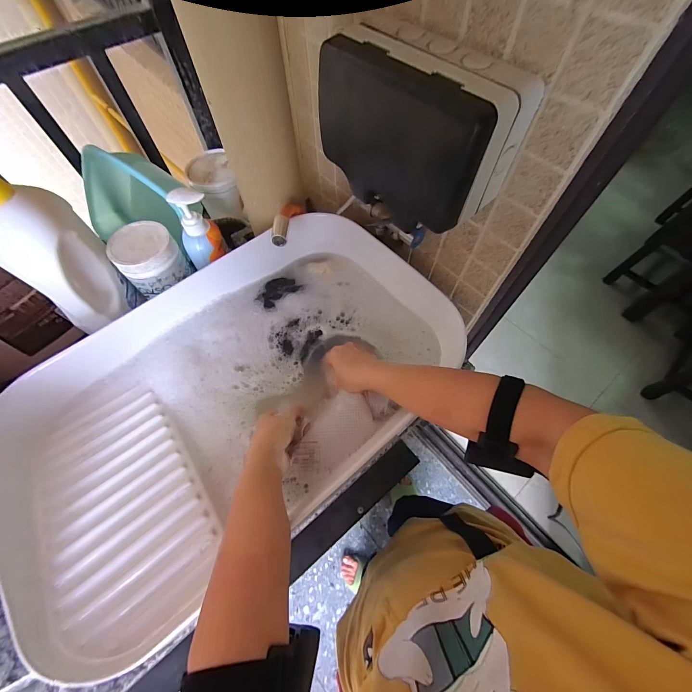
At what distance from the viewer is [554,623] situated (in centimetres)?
22.5

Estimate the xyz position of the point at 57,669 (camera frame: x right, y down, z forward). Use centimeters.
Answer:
(-26.2, 29.3, 28.5)

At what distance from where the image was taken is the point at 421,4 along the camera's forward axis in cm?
30.8

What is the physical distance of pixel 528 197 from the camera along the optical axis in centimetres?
33.9

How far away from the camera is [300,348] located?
0.513m

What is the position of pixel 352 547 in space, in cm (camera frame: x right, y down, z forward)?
(2.5, 78.2, 121.7)

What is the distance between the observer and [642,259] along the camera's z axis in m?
1.776

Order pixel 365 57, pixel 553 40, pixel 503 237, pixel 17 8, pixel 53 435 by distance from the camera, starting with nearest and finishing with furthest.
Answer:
pixel 553 40
pixel 365 57
pixel 503 237
pixel 53 435
pixel 17 8

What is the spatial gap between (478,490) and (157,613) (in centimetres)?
122.9

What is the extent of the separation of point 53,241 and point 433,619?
0.646m

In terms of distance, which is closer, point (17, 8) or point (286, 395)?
point (286, 395)

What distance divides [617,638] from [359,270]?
512 mm

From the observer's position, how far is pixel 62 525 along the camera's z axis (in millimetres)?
366

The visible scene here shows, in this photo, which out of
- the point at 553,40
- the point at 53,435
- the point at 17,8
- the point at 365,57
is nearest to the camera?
the point at 553,40

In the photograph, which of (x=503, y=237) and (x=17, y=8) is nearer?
(x=503, y=237)

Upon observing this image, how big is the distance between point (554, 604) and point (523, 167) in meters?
0.390

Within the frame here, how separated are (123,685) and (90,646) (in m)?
0.182

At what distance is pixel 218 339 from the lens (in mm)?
505

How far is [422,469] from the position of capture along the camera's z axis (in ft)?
4.399

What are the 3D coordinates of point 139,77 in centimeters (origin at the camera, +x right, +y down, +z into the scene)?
(-72.2, -94.1, 110.1)

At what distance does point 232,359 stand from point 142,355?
0.466 feet

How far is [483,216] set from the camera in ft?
1.300

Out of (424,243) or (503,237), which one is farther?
(424,243)
